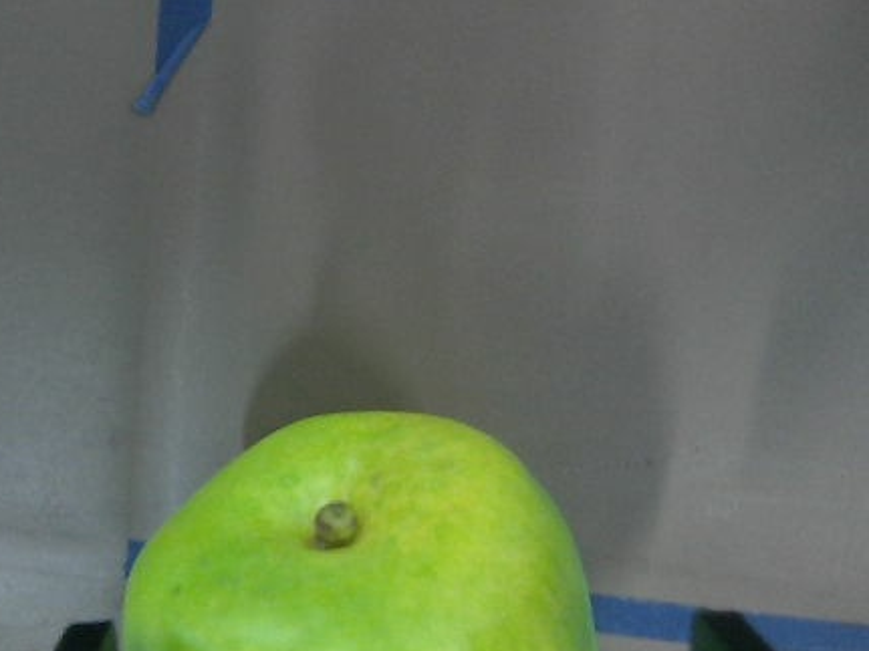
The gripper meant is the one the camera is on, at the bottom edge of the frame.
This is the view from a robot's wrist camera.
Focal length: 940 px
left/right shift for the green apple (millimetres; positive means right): -7
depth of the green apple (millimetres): 141
